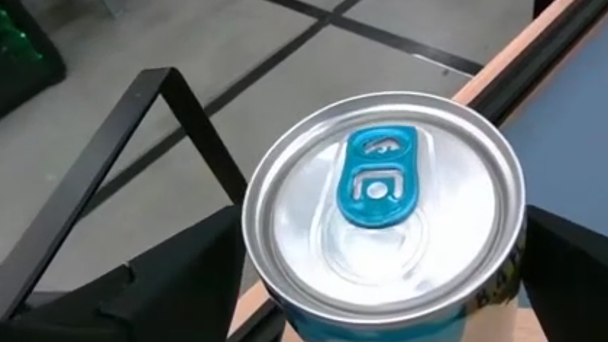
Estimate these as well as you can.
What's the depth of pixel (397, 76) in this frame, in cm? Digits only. 158.9
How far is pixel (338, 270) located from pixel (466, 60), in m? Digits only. 1.601
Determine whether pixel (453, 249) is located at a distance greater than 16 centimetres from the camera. No
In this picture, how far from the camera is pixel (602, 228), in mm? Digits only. 267
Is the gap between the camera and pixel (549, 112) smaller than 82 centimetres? Yes
